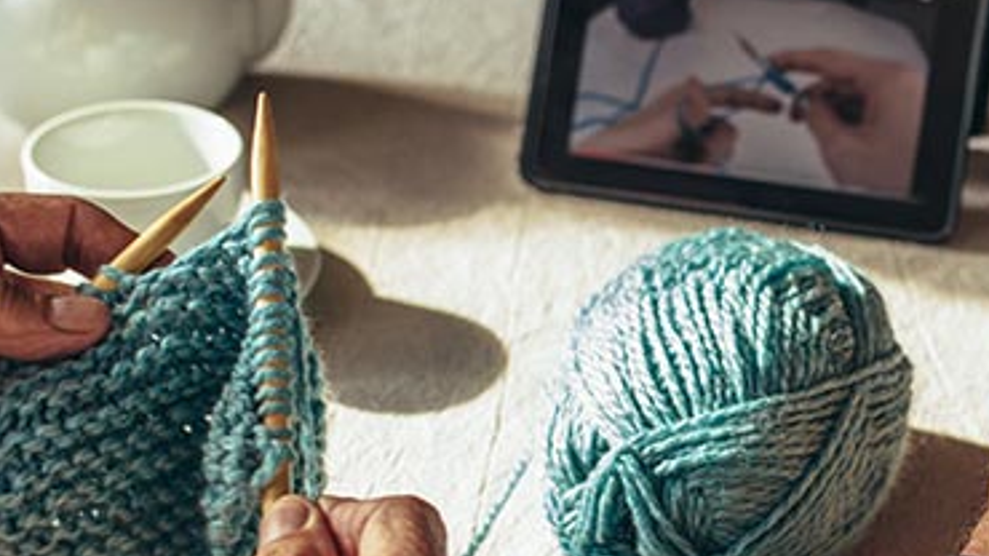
### what is distance between the surface at (418, 62) and the wooden knitting needle at (273, 244)
Measure in m. Answer in JSON.
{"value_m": 0.46}

### Who is nearer to the camera, the black tablet or the wooden knitting needle at (273, 244)? Answer in JSON.
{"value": "wooden knitting needle"}

### Compute the depth of the ball of teal yarn in camera coordinates. Measure in m. Answer in JSON.
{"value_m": 1.20}

### Does the surface at (418, 62) lie beyond 2 meters of the camera? Answer in JSON.
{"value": false}

